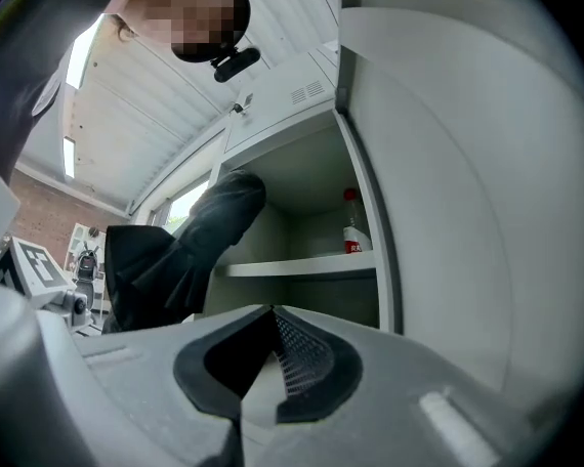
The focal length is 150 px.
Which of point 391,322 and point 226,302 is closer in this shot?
point 391,322

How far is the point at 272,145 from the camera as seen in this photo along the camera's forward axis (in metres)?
0.26

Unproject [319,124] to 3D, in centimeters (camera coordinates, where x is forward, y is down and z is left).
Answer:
(22.3, -17.9, -4.8)

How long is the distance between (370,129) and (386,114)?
0.04 meters

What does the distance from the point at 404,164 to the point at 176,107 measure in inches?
87.23

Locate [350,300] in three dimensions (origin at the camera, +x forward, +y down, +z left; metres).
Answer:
(0.457, 0.211, -0.188)

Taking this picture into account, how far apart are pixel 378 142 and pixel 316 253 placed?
0.45 metres

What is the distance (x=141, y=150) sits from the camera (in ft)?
5.00

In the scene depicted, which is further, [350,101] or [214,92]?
[214,92]

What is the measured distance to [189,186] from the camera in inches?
81.67

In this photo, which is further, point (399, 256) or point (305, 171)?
point (305, 171)

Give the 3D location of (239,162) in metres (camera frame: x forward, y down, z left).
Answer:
(0.294, -0.150, 0.109)

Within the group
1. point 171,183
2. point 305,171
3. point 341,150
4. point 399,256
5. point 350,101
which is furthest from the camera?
point 171,183

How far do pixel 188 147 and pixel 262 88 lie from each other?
1822mm

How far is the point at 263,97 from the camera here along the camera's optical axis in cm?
32.2

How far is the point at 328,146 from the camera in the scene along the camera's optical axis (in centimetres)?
28.9

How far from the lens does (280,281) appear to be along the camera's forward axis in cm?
49.1

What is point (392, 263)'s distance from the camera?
118 mm

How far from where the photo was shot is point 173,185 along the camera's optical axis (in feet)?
6.71

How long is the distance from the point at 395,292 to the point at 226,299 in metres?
0.28

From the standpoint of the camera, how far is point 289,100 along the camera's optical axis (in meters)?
0.26

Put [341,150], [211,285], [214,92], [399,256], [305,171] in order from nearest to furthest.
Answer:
[399,256]
[211,285]
[341,150]
[305,171]
[214,92]

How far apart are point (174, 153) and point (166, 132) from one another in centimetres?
38.4
